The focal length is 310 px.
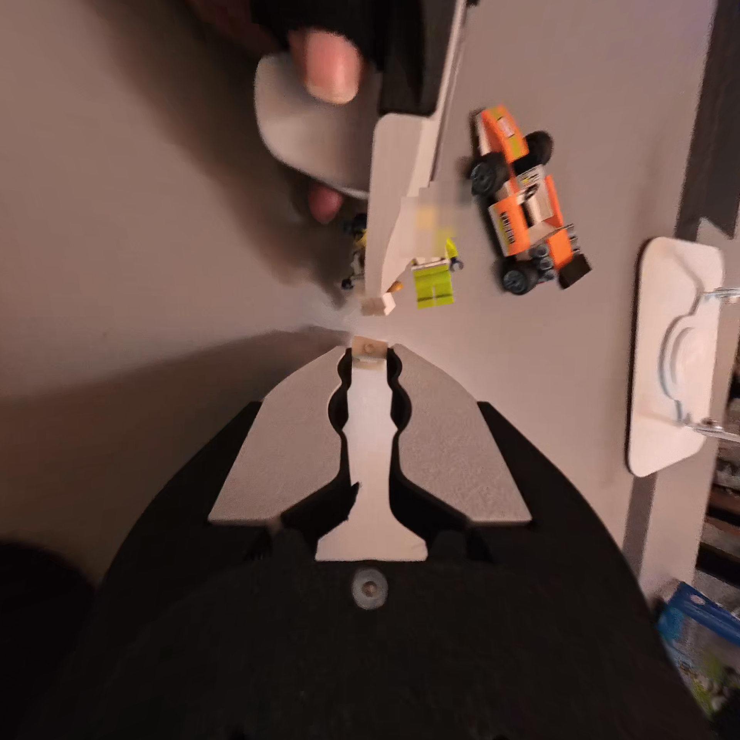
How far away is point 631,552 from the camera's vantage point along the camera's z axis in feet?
1.053

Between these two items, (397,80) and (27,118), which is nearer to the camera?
(397,80)

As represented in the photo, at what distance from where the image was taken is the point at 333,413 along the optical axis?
0.311 feet

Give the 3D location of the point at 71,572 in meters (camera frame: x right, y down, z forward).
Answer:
(-0.116, 0.079, 0.121)

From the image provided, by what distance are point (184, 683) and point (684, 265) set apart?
0.447 metres

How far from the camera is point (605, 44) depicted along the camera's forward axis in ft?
0.757

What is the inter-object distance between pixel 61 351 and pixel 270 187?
10.6 centimetres

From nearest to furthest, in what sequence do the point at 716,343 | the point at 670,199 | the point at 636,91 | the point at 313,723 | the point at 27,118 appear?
the point at 313,723
the point at 27,118
the point at 636,91
the point at 670,199
the point at 716,343

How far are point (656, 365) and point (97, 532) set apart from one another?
42.8 cm

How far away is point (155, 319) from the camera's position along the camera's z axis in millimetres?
126

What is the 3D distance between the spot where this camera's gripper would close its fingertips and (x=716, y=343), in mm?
458

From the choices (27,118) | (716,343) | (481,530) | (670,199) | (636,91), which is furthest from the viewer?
(716,343)

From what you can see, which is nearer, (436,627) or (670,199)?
(436,627)

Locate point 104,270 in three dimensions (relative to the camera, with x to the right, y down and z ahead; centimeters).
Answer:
(-10.1, -3.8, 11.8)

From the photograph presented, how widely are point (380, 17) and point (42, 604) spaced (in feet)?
0.682

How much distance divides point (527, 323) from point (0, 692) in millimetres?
298

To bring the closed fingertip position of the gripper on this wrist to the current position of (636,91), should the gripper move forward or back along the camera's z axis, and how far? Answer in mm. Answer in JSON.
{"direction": "forward", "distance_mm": 108}

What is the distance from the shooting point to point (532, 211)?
20.0 cm

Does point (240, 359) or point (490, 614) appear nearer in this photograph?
point (490, 614)

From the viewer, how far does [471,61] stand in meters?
0.181

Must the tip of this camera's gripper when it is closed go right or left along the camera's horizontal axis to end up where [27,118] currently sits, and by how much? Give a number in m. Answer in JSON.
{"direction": "left", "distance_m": 0.116}

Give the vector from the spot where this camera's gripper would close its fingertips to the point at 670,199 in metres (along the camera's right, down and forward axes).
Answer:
(0.280, -0.151, 0.145)

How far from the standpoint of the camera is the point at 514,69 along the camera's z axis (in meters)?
0.196

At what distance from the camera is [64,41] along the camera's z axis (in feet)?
0.354

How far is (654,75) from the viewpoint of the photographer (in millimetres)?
261

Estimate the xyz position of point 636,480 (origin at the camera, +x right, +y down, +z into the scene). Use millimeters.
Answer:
(266, 111, 310)

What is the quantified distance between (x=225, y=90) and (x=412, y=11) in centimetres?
9.8
